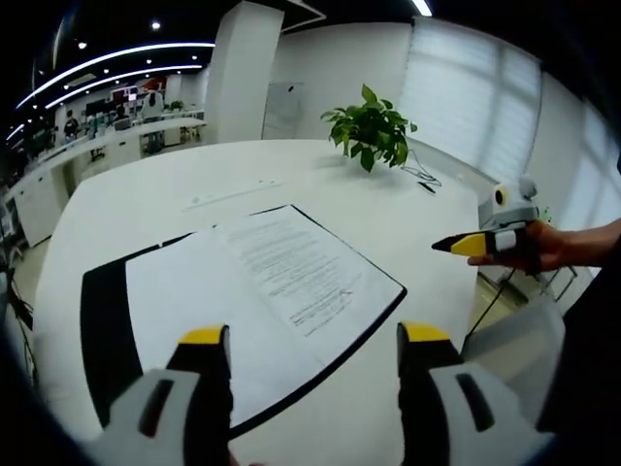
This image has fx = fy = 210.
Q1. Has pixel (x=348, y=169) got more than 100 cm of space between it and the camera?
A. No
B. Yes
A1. A.

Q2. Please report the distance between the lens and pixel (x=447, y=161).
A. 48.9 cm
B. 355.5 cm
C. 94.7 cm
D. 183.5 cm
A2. D.

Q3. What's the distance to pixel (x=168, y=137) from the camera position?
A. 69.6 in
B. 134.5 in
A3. B.

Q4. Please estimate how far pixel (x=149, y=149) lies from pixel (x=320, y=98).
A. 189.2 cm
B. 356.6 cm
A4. B.

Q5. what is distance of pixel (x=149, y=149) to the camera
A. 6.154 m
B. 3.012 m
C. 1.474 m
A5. B.

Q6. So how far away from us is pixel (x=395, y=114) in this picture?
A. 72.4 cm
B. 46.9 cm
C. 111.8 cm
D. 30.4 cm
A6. A.

